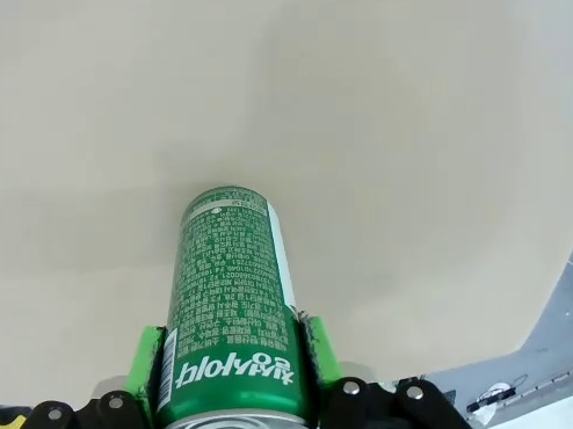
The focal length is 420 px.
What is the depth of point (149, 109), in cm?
18.5
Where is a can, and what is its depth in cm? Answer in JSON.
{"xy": [234, 407], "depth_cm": 10.6}
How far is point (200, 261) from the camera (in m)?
0.168
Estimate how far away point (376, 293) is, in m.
0.266
